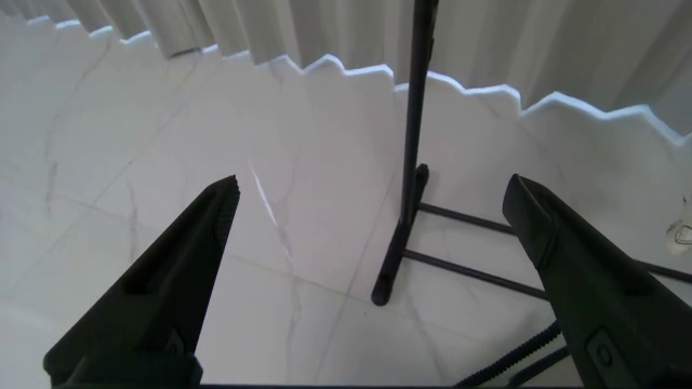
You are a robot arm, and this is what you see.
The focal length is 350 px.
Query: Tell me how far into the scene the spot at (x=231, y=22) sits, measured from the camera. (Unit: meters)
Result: Somewhere near 1.252 meters.
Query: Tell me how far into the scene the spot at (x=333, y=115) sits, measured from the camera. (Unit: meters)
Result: Somewhere near 1.141 meters.
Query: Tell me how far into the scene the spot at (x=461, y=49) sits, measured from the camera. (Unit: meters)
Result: Somewhere near 1.085 meters.
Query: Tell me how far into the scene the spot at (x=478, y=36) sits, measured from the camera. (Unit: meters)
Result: Somewhere near 1.026 meters.
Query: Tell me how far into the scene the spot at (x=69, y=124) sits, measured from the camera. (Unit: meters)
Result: Somewhere near 1.202 meters.
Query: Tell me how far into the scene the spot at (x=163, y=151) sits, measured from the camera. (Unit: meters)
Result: Somewhere near 1.101 meters.
